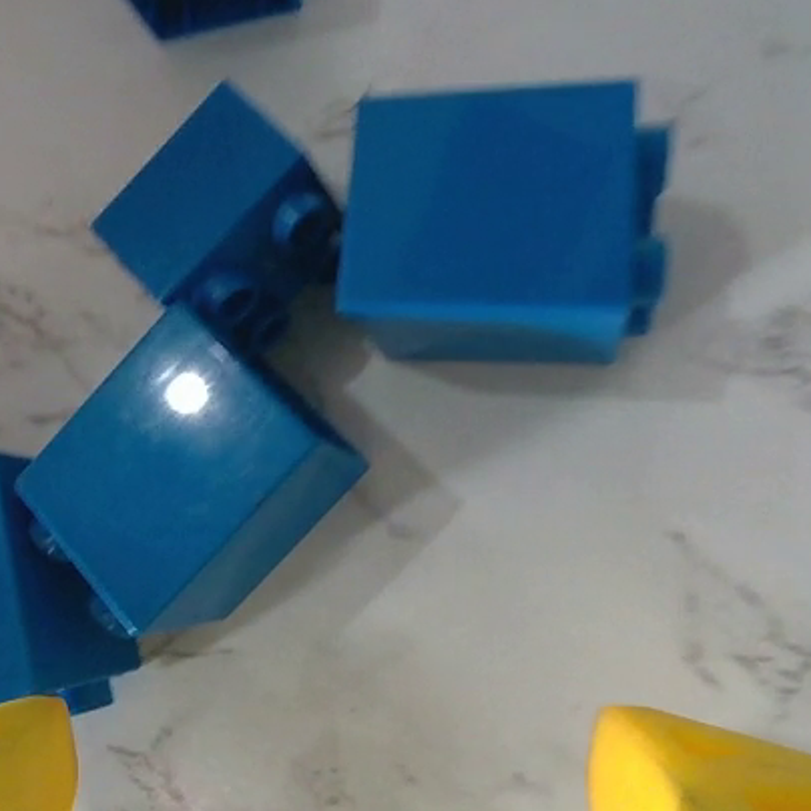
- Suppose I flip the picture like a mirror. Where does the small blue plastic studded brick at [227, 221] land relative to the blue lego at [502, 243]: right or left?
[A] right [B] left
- [A]
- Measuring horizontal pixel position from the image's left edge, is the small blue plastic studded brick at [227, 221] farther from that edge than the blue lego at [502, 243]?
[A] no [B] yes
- [A]
